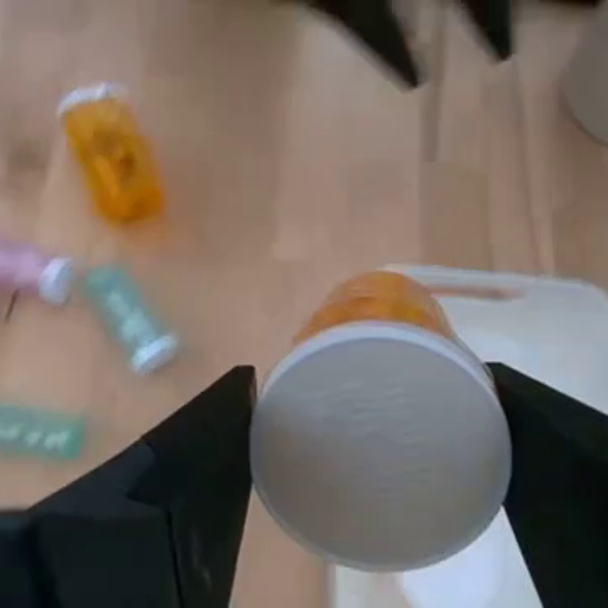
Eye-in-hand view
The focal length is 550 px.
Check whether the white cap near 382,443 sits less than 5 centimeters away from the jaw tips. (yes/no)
yes
